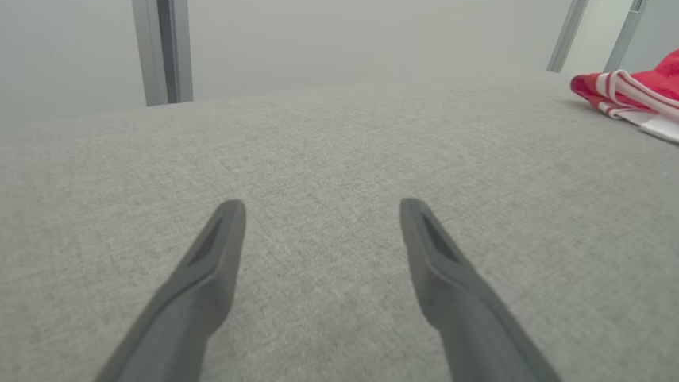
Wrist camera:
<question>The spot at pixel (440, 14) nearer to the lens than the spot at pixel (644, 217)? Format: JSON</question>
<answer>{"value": false}</answer>
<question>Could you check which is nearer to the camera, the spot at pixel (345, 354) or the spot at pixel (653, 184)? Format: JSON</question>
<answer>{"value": "spot at pixel (345, 354)"}</answer>
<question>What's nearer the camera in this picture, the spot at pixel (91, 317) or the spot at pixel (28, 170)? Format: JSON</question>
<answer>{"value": "spot at pixel (91, 317)"}</answer>
